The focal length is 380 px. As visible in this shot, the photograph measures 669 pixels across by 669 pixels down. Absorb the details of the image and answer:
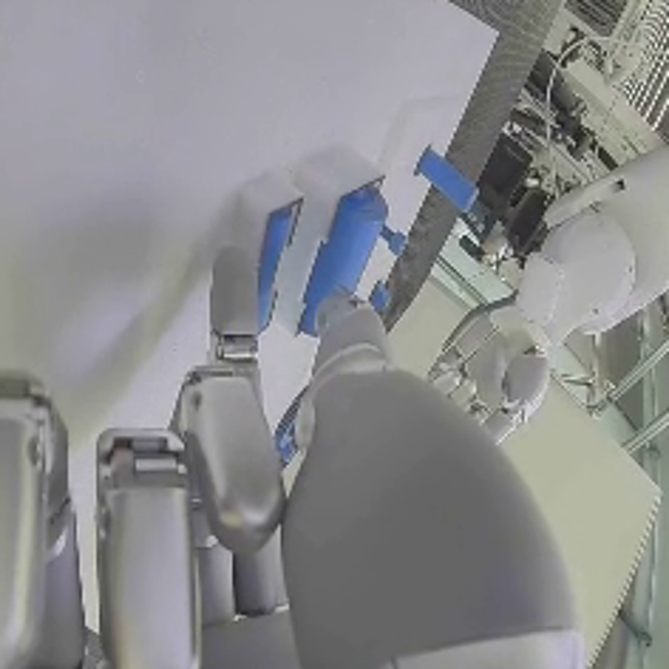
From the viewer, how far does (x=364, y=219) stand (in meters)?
0.152

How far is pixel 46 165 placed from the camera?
0.199 feet

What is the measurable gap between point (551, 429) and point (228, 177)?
51.36 inches

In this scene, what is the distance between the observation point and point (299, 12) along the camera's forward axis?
99 millimetres

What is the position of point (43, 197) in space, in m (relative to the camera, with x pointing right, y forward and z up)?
(-0.059, 0.063, 0.025)

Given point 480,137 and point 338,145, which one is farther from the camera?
point 480,137

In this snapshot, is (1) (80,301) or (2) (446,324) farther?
(2) (446,324)

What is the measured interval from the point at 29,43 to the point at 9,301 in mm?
45

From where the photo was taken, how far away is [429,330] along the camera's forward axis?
1.221 meters

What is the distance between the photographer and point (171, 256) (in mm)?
108

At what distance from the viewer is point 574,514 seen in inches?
42.50

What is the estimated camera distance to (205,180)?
0.343 feet

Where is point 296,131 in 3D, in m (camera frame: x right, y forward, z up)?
(-0.013, 0.130, 0.058)

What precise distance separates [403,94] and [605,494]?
1.373 metres

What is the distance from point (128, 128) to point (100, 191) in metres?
0.013

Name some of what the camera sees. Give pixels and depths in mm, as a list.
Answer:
- task board (55, 165): 62 mm

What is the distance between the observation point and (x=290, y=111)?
0.398 ft

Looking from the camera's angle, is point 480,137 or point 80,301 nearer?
point 80,301
